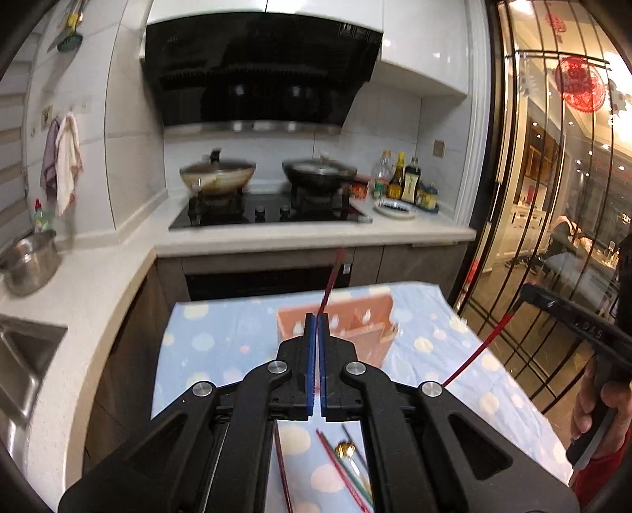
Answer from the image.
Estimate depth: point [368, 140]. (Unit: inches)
48.5 in
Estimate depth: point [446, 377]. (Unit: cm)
37.9 cm
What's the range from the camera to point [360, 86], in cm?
84.7 cm
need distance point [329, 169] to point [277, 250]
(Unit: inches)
15.4 in
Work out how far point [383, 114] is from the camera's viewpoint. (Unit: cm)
117.5 cm
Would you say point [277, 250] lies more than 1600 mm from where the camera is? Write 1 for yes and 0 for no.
0
